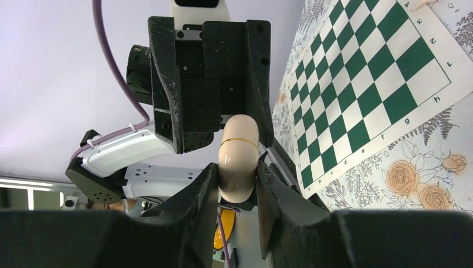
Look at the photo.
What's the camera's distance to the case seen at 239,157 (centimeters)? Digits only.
13
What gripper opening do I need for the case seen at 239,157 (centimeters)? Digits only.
2
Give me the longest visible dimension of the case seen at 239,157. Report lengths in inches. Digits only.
2
